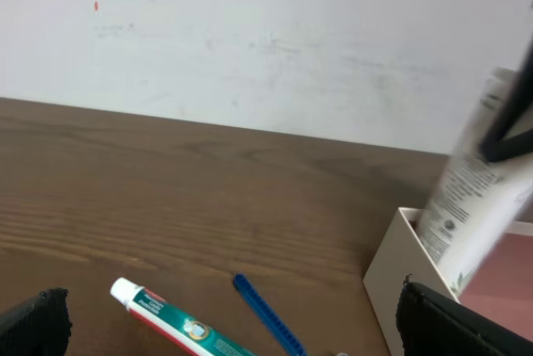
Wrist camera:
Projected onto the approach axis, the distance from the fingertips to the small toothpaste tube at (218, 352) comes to 9.6cm.
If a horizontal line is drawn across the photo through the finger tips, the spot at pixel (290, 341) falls below it.
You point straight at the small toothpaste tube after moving 0.5cm left and 14.5cm down.
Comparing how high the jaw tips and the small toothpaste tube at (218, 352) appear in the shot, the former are higher.
